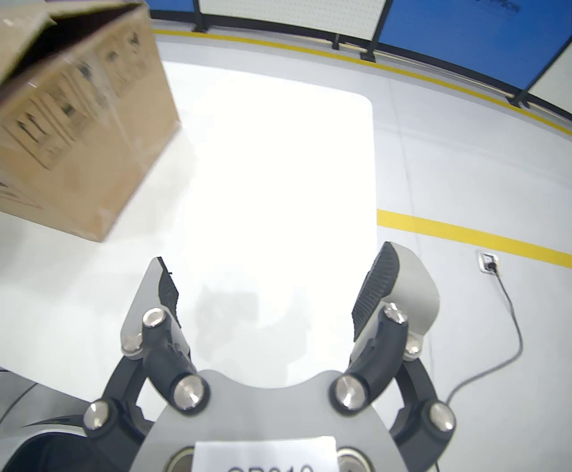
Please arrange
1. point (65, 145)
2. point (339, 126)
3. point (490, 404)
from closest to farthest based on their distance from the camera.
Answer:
point (65, 145), point (339, 126), point (490, 404)

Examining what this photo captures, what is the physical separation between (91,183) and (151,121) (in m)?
0.127

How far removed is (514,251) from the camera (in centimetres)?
103.9

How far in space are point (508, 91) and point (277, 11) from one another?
2187mm

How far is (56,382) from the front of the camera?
198 millimetres

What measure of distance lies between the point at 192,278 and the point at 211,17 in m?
2.509

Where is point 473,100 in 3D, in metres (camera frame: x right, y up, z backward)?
(1.621, 1.115, -1.711)

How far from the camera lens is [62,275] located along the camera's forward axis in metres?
0.248

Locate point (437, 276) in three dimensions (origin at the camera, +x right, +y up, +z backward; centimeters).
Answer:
(68.4, -19.6, -93.5)

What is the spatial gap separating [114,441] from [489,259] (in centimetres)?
141.6

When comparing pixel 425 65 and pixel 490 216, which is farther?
pixel 425 65

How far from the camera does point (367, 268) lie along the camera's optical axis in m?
0.290

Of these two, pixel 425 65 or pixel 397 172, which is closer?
pixel 397 172

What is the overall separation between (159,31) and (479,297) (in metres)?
2.988

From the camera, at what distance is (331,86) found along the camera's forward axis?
1595mm

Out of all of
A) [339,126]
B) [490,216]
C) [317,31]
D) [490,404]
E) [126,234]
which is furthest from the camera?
[317,31]

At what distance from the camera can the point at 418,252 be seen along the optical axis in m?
0.984

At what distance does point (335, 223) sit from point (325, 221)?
0.051ft

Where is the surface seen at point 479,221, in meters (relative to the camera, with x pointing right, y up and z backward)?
(1.050, 0.054, -1.107)

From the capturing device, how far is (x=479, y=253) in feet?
3.326

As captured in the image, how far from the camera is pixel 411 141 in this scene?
135.5 cm

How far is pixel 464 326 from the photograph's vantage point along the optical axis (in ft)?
2.754

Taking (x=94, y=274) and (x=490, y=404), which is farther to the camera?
(x=490, y=404)
